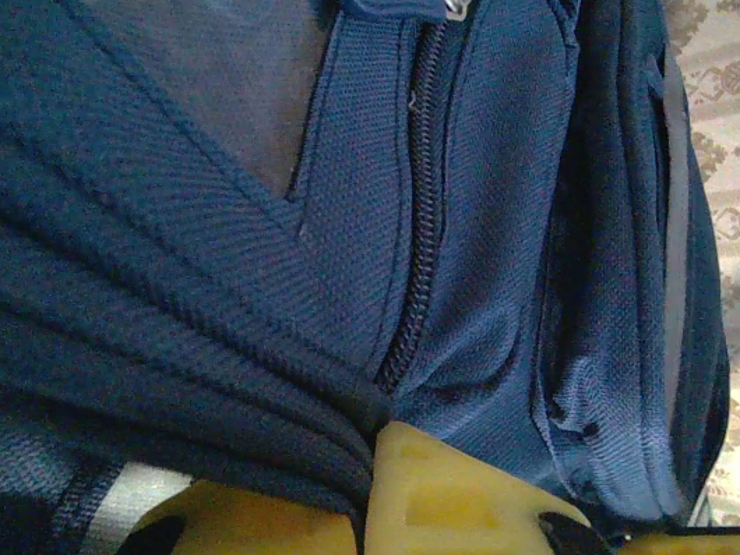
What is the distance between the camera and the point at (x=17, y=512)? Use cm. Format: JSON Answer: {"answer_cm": 7.1}
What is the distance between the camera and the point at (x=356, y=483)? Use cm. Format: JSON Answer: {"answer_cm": 7.2}
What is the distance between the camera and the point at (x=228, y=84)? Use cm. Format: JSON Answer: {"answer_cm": 9.1}
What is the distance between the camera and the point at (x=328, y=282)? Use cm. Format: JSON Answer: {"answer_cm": 9.9}
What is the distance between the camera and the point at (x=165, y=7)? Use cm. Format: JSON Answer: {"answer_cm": 8.3}
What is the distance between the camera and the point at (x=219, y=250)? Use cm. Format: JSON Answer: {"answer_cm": 7.5}
